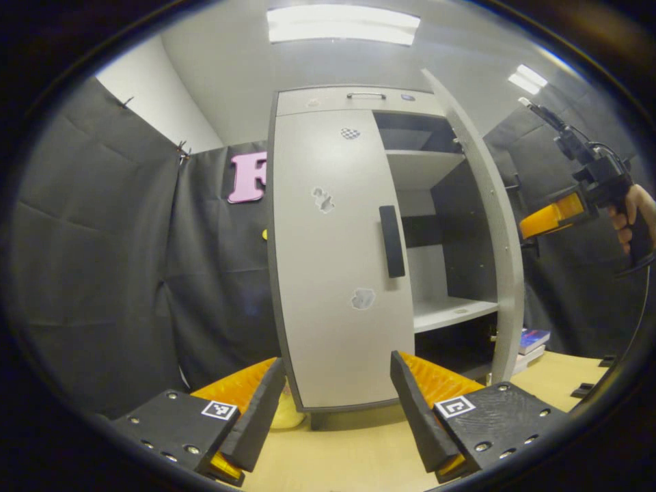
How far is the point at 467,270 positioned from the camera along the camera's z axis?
557 millimetres

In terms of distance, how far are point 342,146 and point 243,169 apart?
82.8 cm

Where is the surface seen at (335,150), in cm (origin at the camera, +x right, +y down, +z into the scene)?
(1.4, -23.6, 43.5)

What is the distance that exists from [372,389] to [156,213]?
1.236 meters

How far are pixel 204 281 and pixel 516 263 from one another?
4.045 ft

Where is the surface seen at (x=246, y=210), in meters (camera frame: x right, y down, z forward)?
(-0.417, -0.204, 1.049)

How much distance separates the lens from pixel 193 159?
1.052 meters

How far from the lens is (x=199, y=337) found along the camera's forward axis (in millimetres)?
930

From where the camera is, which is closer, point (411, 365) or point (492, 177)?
point (411, 365)

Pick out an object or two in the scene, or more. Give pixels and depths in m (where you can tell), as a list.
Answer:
- counter (349, 458)
- checkered sticker (350, 133): 0.442 m
- shoe cabinet (335, 260): 0.404 m

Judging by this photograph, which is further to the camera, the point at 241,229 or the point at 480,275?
the point at 241,229

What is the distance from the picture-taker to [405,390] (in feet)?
0.311

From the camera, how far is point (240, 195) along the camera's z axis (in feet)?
3.419

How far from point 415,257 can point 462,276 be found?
180 mm

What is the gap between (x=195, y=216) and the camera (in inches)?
39.55

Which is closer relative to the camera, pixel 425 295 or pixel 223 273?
pixel 425 295

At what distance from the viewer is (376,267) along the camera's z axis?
0.402m

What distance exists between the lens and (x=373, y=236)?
40.9cm
